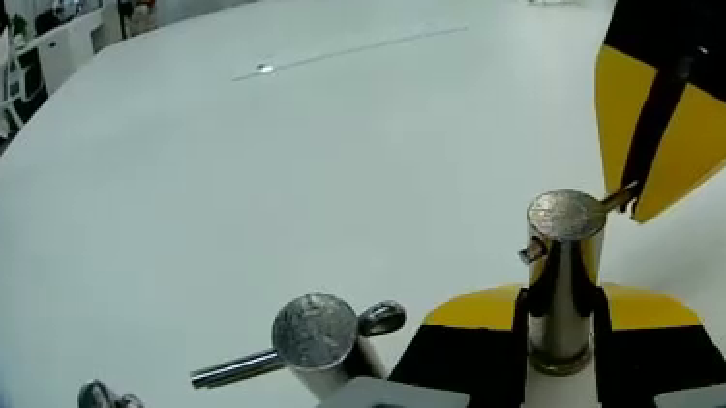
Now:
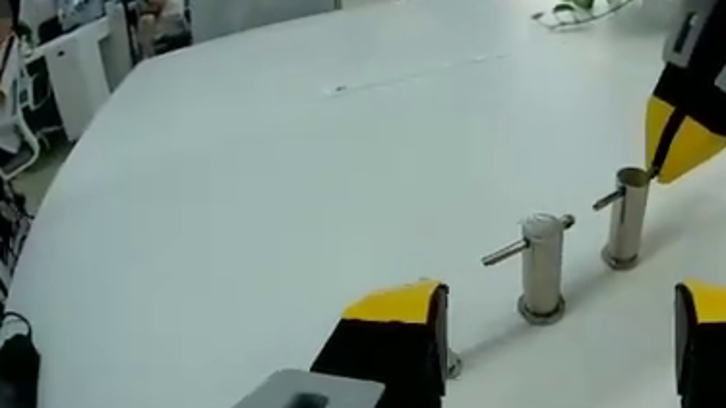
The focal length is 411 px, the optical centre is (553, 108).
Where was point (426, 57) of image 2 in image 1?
[374, 31]
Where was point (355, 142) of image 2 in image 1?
[245, 129]
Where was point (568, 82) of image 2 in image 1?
[536, 57]
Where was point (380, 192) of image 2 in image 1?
[240, 199]
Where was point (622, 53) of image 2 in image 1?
hidden
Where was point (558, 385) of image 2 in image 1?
out of view
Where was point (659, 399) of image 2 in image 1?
out of view
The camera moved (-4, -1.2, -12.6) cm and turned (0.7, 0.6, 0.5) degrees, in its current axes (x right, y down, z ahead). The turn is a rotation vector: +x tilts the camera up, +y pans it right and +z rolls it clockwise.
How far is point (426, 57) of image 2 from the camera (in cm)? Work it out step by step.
Same point in image 1: (374, 31)
Lens distortion: too large to triangulate
Depth by eye ≈ 60.7 cm
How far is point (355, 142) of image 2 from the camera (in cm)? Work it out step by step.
Same point in image 1: (245, 129)
Lens distortion: too large to triangulate
Depth by eye ≈ 36.7 cm
